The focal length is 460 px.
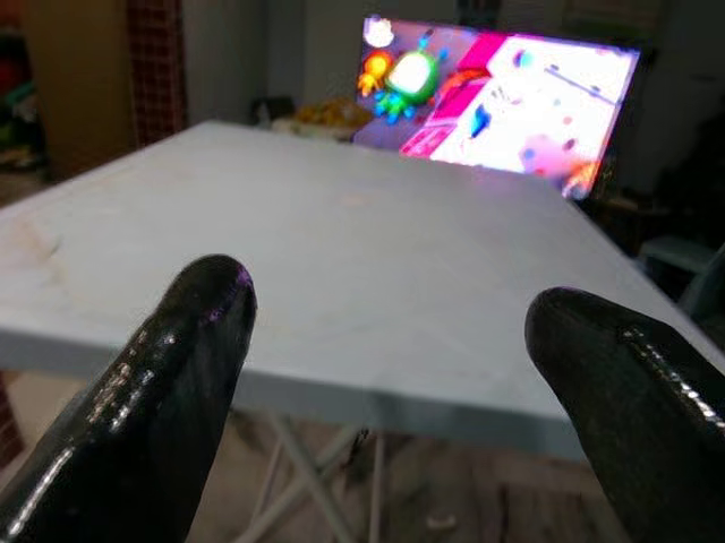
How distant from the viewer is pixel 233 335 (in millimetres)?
89

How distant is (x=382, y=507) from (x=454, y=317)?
77.2 centimetres

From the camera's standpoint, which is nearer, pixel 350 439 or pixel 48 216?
pixel 48 216

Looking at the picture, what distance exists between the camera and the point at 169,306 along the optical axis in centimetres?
7.7

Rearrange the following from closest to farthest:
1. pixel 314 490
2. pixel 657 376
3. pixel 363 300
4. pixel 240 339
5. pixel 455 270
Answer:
pixel 657 376 → pixel 240 339 → pixel 363 300 → pixel 455 270 → pixel 314 490

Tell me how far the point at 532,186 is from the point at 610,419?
2.989 ft

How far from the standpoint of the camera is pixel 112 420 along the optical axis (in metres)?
0.057

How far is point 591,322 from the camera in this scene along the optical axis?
0.270 ft

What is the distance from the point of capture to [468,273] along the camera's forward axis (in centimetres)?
52.1

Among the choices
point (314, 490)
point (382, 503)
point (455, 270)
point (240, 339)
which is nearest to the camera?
point (240, 339)

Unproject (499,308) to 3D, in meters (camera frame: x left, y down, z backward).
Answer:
(-0.133, 0.040, -0.459)

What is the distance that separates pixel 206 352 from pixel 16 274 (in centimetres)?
48.5

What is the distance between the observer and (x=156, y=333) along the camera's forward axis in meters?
0.069

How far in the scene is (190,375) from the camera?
6.8cm

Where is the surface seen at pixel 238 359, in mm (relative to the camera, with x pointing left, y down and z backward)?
(26, 19, -95)

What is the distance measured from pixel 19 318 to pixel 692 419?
469 mm

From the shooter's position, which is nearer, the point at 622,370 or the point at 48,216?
the point at 622,370

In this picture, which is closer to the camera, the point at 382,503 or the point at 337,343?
the point at 337,343

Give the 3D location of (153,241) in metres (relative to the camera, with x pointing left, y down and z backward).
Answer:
(0.245, -0.031, -0.528)

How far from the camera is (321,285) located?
18.55 inches

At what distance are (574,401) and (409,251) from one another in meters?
0.473

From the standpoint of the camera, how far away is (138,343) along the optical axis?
6.7cm
